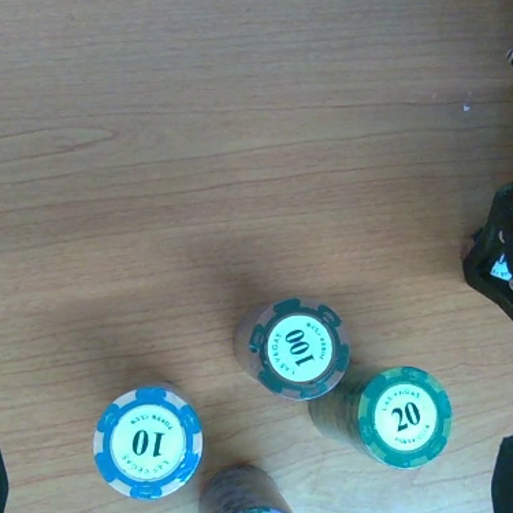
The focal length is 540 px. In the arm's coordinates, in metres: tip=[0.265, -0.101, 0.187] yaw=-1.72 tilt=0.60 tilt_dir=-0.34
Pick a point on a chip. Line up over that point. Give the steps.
Chip: pixel (148, 432)
Spot straight below the gripper: (202, 398)
Offset right in the picture ≈ -0.023 m
Offset up in the picture ≈ -0.008 m
Picture right, in the arm's axes = (cos(yaw), sin(yaw)) = (cos(-1.72), sin(-1.72)) = (-0.149, -0.989)
Picture up, in the arm's axes = (-sin(yaw), cos(yaw)) = (0.989, -0.149)
Move = offset right * picture right + offset up * picture up = -0.023 * (-0.149, -0.989) + (-0.008) * (0.989, -0.149) = (-0.004, 0.024) m
Target = tip + move = (0.265, -0.101) + (-0.004, 0.024) = (0.261, -0.077) m
Length of the move = sqrt((-0.004)^2 + 0.024^2) = 0.024 m
Lined up before moving (within 0.02 m)? 0.024 >= 0.02, so no
